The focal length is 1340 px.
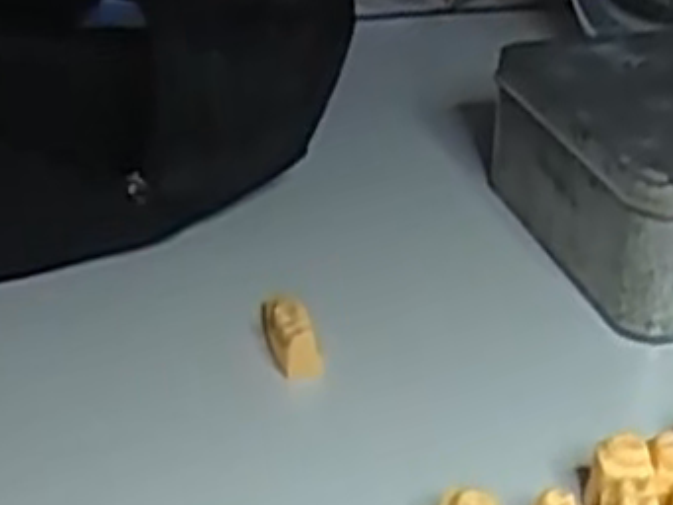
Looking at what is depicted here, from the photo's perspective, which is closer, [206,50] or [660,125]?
[660,125]

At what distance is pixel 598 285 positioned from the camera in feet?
1.311

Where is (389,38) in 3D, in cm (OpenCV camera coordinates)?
(2.4, -9.8, 61.8)

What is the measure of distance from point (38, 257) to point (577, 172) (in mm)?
165

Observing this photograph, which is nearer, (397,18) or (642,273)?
(642,273)

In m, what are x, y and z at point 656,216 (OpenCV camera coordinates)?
(0.088, -0.010, 0.367)

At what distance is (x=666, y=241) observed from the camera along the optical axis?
0.370m

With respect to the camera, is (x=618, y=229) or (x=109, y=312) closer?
(x=618, y=229)

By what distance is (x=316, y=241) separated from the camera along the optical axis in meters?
0.489

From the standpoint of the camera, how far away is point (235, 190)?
445 millimetres

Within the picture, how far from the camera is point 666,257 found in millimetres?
373

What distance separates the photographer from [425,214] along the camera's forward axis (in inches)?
19.23

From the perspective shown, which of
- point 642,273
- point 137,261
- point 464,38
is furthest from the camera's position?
point 464,38

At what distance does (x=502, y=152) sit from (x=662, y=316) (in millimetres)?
100

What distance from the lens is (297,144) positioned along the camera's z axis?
17.06 inches

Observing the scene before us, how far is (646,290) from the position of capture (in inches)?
14.88

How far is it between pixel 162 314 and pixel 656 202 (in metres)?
0.172

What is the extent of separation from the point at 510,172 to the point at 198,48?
115 mm

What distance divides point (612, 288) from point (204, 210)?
137 mm

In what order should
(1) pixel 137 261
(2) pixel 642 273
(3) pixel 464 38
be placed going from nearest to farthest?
1. (2) pixel 642 273
2. (1) pixel 137 261
3. (3) pixel 464 38

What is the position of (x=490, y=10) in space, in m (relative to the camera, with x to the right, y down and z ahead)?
(0.075, -0.117, 0.652)

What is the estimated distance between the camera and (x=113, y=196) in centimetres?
41.5

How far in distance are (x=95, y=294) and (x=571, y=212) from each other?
0.153 metres
